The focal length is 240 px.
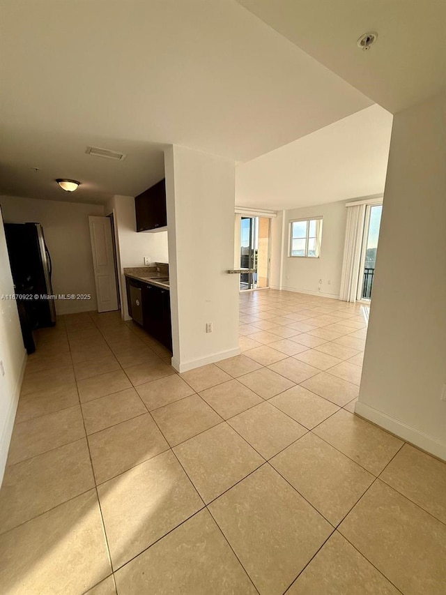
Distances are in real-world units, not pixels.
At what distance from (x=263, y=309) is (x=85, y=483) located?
4488 millimetres

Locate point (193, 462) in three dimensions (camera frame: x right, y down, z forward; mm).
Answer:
(-186, 1039, 1496)

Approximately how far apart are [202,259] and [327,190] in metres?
3.82

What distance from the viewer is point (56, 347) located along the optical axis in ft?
10.9

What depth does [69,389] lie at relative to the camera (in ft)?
7.58

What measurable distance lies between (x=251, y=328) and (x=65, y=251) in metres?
4.17

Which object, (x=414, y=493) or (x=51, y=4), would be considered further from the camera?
(x=414, y=493)

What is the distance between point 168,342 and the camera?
2982 millimetres

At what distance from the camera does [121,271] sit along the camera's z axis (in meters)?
4.34

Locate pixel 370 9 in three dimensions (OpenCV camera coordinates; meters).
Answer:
(0.56, -1.09, 0.90)

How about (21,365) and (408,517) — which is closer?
(408,517)

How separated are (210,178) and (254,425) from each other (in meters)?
2.33

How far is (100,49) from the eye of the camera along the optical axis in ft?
3.81

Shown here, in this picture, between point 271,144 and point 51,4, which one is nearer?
point 51,4

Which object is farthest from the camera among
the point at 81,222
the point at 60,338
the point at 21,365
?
the point at 81,222

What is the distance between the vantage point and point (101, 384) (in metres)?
2.39

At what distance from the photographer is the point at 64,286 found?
16.5 feet

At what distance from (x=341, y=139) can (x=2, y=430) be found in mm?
3874

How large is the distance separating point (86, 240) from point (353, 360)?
18.0 ft

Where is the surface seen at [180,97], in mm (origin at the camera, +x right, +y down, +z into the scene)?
(-276, -1290, 1533)

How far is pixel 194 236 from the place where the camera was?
2.45 meters

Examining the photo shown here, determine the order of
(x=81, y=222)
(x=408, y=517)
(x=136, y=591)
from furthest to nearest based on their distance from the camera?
(x=81, y=222), (x=408, y=517), (x=136, y=591)

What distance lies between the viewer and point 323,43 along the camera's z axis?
3.47ft
